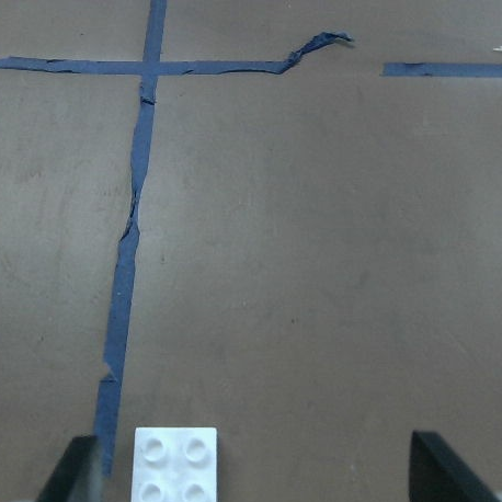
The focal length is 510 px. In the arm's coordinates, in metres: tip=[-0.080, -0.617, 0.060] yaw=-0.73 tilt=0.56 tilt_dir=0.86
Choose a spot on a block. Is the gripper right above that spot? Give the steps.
Block: at (174, 466)
Going straight down, the gripper lands at: (246, 462)
Gap right in the image ≈ -0.028 m
Gap up in the image ≈ -0.002 m
Image right, in the arm's axes = (cos(yaw), sin(yaw)) = (cos(-0.73), sin(-0.73)) = (0.745, -0.667)
Image up, in the arm's axes = (-sin(yaw), cos(yaw)) = (0.667, 0.745)
Move = gap right * image right + gap up * image up = -0.028 * (0.745, -0.667) + (-0.002) * (0.667, 0.745) = (-0.022, 0.017) m
New position = tip + move = (-0.080, -0.617) + (-0.022, 0.017) = (-0.102, -0.600) m
Length of the move = sqrt((-0.022)^2 + 0.017^2) = 0.028 m
Lined up (within 0.02 m)? 0.028 >= 0.02, so no
